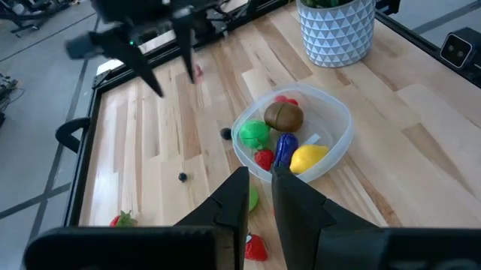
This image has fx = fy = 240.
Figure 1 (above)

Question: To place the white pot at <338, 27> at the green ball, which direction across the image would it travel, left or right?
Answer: Left

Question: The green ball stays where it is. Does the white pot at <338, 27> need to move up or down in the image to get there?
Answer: Down

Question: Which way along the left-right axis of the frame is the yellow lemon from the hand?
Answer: Right

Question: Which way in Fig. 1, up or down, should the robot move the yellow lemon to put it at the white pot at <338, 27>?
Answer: Up

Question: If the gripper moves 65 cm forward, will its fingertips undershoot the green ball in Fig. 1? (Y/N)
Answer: N

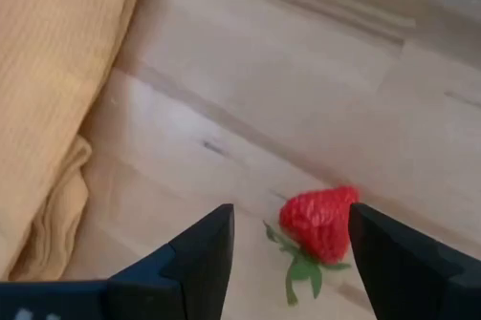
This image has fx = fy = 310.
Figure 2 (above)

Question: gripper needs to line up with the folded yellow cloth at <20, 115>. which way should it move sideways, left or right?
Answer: Left

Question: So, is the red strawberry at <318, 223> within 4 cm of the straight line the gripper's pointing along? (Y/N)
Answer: Y

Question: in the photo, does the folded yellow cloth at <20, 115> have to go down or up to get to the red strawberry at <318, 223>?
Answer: Down

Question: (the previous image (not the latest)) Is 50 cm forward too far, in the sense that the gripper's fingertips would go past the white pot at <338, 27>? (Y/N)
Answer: Y

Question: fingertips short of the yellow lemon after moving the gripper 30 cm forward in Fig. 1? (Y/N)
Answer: N

